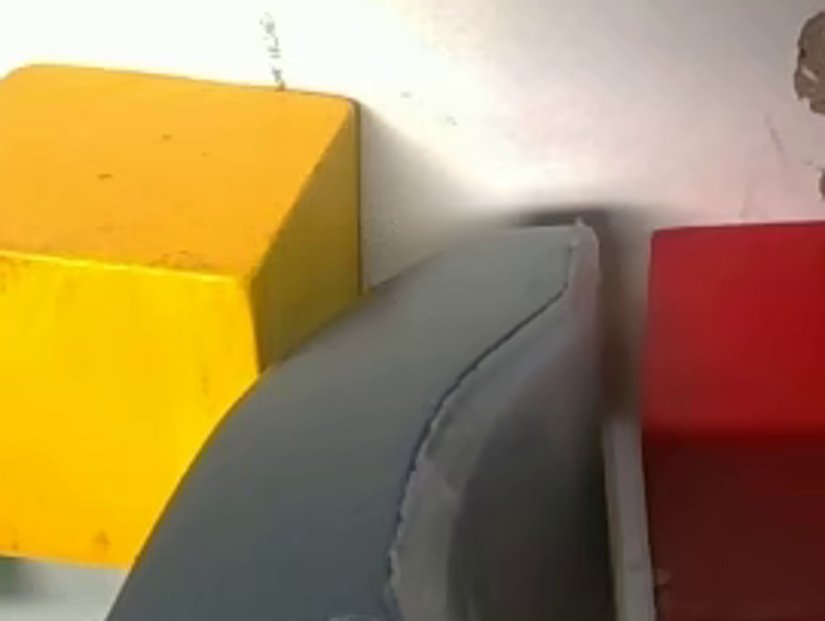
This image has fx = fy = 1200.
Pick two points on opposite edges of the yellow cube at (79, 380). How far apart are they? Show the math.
Physical span ≈ 5.5 cm
Edges: (59, 560), (114, 71)
Span in pixels = √((114 − 59)² + (560 − 71)²) = 492 px
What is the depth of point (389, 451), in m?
0.09
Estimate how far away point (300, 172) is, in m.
0.12
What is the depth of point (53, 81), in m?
0.14
